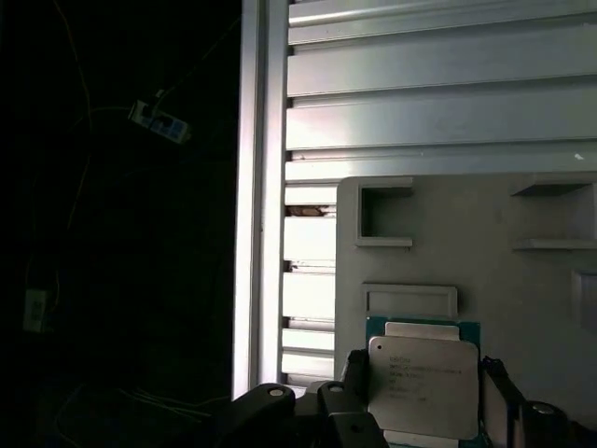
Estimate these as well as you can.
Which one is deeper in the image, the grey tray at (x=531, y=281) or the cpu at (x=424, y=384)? the grey tray
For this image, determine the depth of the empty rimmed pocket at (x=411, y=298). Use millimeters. ~226 millimeters
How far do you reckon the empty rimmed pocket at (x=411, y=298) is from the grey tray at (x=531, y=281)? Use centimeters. ~7.2 centimeters
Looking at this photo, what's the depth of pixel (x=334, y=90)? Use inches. ~10.4 inches
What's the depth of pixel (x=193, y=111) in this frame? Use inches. ~46.2 inches
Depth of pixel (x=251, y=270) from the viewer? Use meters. ~0.268 meters
